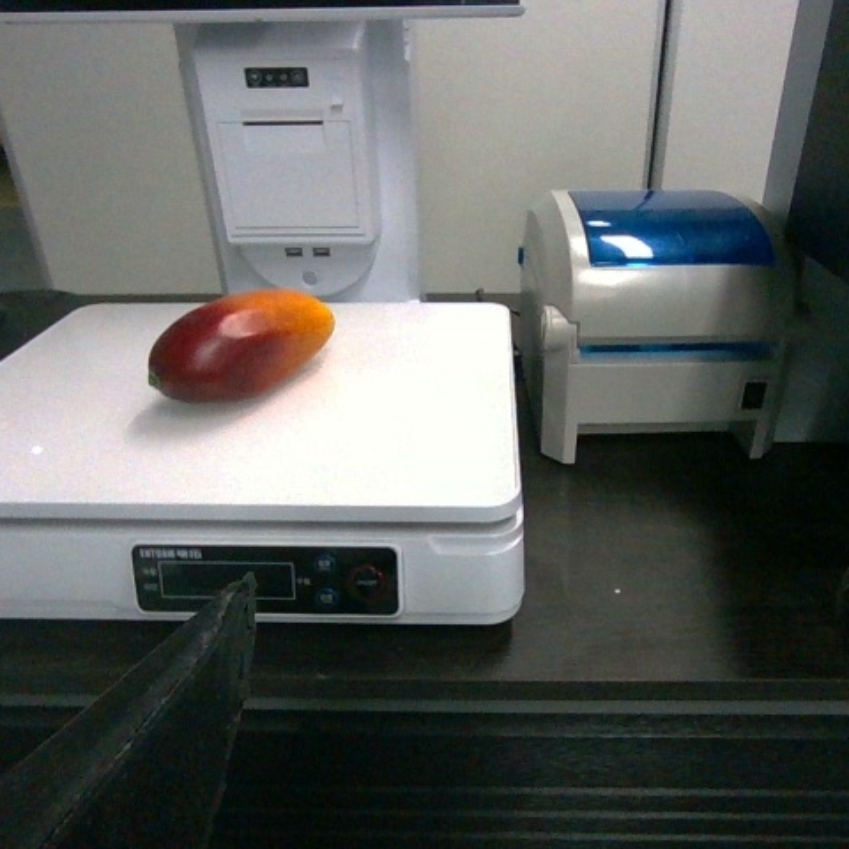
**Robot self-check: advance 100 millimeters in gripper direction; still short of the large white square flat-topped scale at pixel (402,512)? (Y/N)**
Y

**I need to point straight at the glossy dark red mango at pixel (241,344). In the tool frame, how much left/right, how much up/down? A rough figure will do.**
0.14 meters left; 0.09 meters down

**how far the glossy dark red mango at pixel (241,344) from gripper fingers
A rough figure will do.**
0.34 meters

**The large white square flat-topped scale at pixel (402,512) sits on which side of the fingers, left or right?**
left

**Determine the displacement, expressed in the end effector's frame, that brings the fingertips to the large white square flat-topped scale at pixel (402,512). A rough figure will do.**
0.05 meters left; 0.13 meters down; 0.20 meters forward

